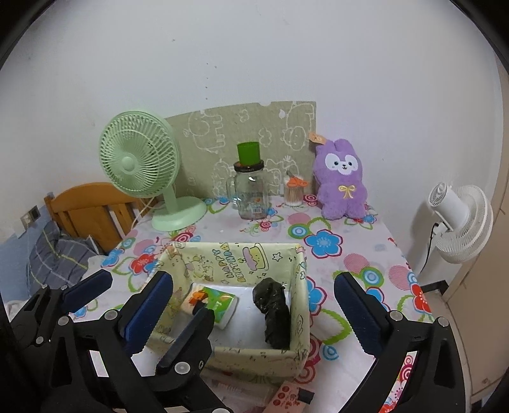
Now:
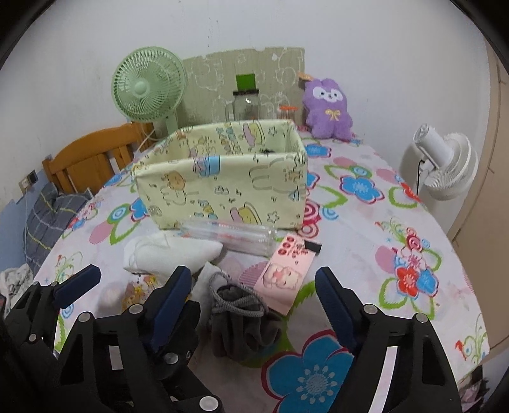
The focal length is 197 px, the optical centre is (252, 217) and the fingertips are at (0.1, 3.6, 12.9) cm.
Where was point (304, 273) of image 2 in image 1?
out of view
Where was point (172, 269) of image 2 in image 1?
out of view
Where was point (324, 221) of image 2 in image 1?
[322, 362]
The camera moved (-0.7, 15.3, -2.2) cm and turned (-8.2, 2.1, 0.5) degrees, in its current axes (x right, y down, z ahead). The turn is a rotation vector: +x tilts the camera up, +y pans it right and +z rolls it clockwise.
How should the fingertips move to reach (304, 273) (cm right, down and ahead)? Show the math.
Match in image 1: out of view, so can't triangulate
Estimated depth ≈ 17.6 cm
Right of the camera ≈ 4.9 cm
Down from the camera ≈ 5.3 cm
From the fingertips = (right, down, depth) - fingertips = (4.9, 5.3, 17.6) - (0.1, 3.6, 12.9) = (4.8, 1.7, 4.7) cm
Between the fingers? no
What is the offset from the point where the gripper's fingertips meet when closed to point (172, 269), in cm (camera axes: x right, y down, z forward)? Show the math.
Match in image 1: out of view, so can't triangulate
Estimated depth ≈ 15.6 cm
Right of the camera ≈ -7.0 cm
Down from the camera ≈ 4.5 cm
From the fingertips = (right, down, depth) - fingertips = (-7.0, 4.5, 15.6) - (0.1, 3.6, 12.9) = (-7.1, 0.9, 2.7) cm
Between the fingers? no
